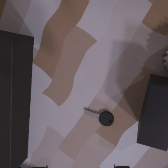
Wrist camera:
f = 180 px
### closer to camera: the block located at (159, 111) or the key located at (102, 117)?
The block

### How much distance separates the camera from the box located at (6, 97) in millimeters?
231mm

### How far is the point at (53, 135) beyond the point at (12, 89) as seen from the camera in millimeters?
50mm

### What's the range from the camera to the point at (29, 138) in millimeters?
296mm

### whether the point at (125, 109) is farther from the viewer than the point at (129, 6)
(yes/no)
Yes

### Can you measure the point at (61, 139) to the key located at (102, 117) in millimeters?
80mm

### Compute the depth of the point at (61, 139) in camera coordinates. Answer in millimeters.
275mm

